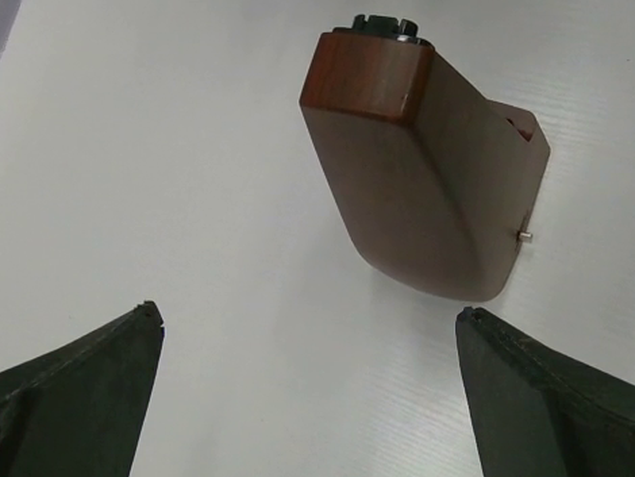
Q: Check if the spot at (x=433, y=443) is closer to camera than the spot at (x=469, y=391). (Y/N)
A: N
Q: The spot at (x=489, y=254) — depth (centimeters)? Leave out the unit.
A: 25.8
Q: Distance of the spot at (x=483, y=226) from the lens (centimeters)? Leave out the unit.
A: 23.3
